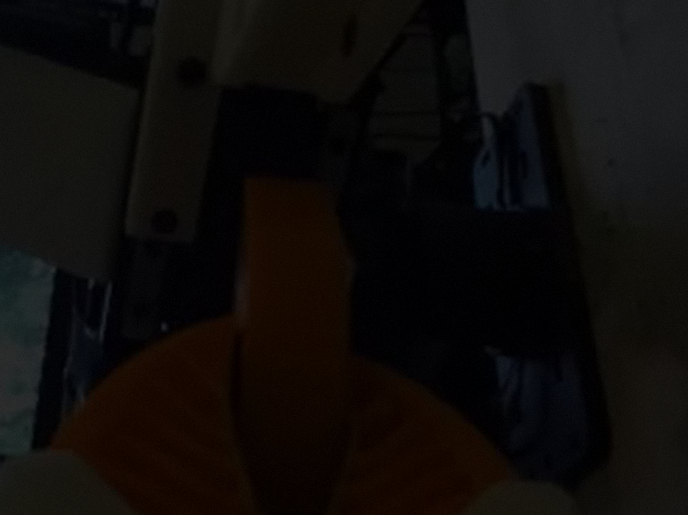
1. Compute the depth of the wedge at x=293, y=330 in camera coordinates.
Around 18.1 cm
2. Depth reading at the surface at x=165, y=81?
Around 26.3 cm
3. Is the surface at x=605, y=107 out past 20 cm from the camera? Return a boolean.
True
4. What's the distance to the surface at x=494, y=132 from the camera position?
Around 54.4 cm
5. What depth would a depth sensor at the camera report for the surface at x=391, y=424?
Around 17.9 cm
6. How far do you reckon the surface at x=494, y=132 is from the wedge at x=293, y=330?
Around 38.1 cm
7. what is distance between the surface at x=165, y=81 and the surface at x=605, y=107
Around 24.8 cm
